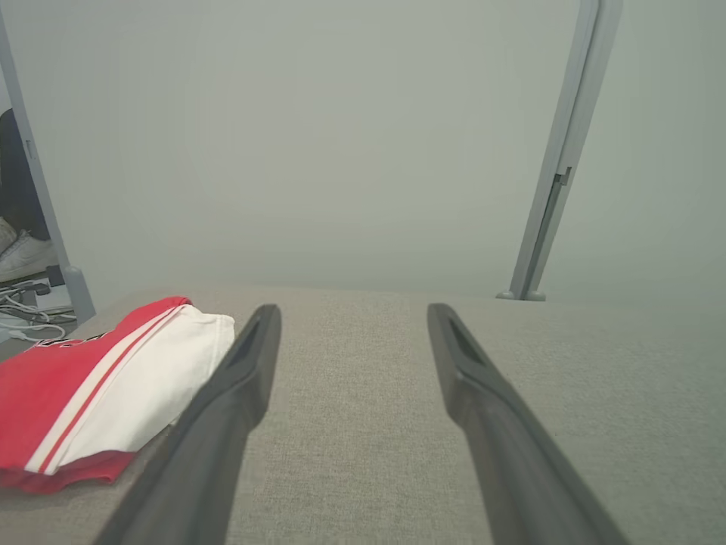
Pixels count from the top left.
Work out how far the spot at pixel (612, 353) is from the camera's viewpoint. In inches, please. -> 15 inches
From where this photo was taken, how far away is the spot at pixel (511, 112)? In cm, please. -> 66 centimetres
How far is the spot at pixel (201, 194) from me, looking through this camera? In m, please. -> 0.74 metres
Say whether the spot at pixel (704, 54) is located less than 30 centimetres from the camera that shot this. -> No
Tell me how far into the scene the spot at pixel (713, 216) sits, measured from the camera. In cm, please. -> 72 centimetres
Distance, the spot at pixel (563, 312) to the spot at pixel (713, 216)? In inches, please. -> 21 inches
